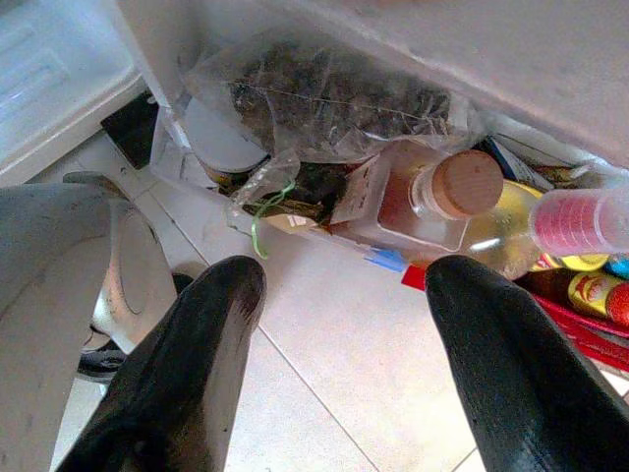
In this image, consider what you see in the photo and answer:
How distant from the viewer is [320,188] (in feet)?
1.107

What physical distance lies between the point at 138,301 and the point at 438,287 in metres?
0.219

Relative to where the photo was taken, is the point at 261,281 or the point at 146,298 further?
the point at 146,298

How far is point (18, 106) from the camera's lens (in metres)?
0.451

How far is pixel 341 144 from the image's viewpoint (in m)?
0.252

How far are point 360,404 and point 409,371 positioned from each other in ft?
0.285

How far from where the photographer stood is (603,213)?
179 mm

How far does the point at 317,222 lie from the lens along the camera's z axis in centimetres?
32.4

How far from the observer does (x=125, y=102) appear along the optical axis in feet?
1.713

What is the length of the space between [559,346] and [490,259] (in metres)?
0.215

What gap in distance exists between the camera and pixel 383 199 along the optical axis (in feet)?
0.775

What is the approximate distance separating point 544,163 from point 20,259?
342 millimetres

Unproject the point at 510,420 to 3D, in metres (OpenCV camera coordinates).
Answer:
(0.032, 0.031, 0.065)

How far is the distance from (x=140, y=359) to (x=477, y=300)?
0.062 metres

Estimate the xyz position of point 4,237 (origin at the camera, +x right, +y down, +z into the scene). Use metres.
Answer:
(-0.123, 0.003, 0.157)

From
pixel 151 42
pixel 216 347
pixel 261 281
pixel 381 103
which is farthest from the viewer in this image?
pixel 151 42

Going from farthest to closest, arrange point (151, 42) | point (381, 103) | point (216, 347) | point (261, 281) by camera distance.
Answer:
point (151, 42) → point (381, 103) → point (261, 281) → point (216, 347)

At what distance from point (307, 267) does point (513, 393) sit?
1.722 feet

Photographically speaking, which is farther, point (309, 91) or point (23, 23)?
point (23, 23)

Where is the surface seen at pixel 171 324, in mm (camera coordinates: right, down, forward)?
(-25, 17, 70)

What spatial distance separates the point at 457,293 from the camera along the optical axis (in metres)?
0.086

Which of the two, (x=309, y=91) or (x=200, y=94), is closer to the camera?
(x=309, y=91)

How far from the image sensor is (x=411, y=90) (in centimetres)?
21.3
